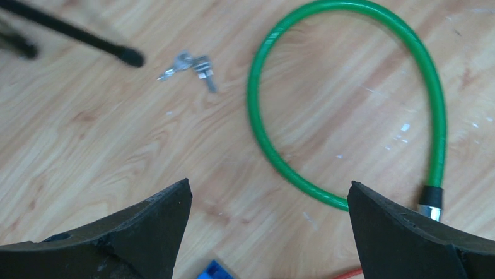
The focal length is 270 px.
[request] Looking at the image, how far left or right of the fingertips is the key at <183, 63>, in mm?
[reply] left: 94
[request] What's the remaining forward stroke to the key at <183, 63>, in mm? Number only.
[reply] 176
